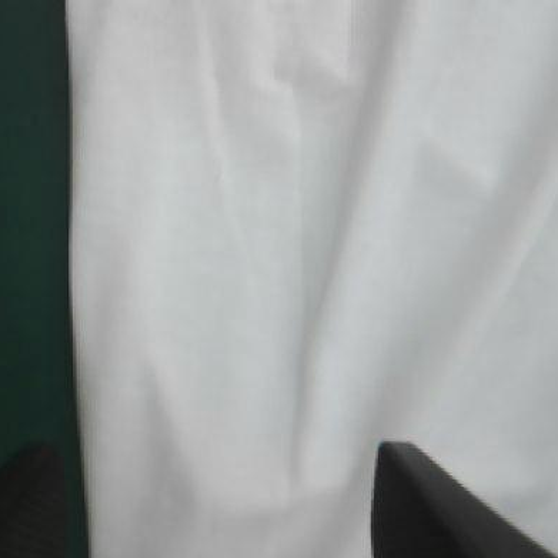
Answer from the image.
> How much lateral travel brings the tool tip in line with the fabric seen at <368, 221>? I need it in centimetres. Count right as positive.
+5.6
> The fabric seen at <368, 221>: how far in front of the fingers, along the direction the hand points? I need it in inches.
6.2
